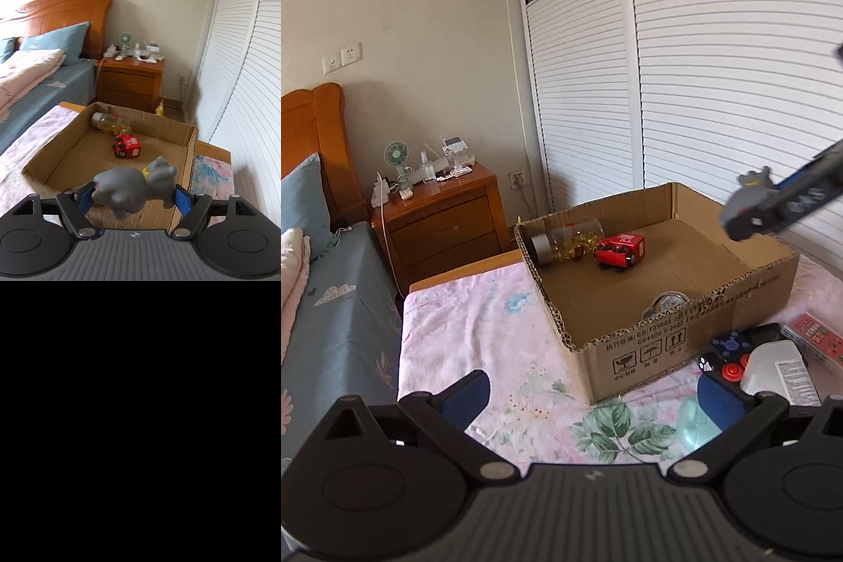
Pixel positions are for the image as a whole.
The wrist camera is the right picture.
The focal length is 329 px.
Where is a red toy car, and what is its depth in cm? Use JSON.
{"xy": [620, 251], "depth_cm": 39.5}
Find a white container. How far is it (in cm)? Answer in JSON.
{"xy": [780, 366], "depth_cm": 21.2}
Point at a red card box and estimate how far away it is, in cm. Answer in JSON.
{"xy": [823, 337], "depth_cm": 28.4}
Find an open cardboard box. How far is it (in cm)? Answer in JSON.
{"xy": [686, 349], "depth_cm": 28.6}
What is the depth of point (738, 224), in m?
0.20
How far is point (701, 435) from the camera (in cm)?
22.5
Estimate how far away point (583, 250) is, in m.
0.43
